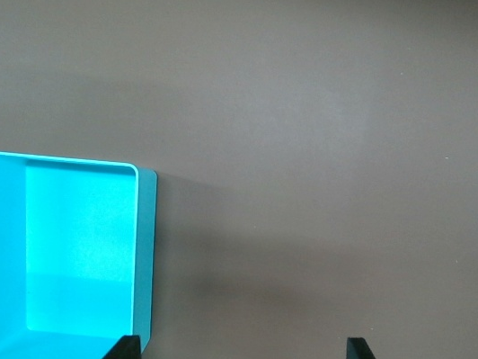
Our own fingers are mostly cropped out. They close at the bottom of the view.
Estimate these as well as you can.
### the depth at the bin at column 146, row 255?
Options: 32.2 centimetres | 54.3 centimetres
54.3 centimetres

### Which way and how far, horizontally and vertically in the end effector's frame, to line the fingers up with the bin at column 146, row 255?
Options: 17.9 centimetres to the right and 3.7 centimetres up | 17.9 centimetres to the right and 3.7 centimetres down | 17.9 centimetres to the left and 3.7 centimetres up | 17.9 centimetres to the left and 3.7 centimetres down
17.9 centimetres to the left and 3.7 centimetres down

